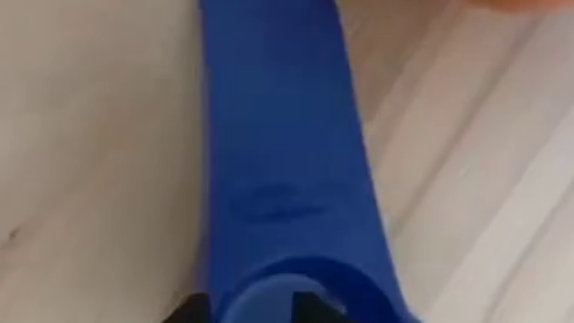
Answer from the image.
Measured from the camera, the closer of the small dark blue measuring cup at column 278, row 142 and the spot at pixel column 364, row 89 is the small dark blue measuring cup at column 278, row 142.
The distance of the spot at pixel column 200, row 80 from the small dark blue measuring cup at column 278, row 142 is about 2.6cm.
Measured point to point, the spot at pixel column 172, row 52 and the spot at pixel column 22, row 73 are 3.5cm apart.
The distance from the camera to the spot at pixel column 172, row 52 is 13.6cm.
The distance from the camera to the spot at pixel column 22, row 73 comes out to 12.6cm.
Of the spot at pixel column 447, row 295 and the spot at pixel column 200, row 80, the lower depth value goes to the spot at pixel column 200, row 80.
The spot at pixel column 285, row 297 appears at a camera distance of 13.4cm.
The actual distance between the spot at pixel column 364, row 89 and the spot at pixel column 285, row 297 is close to 5.6cm.
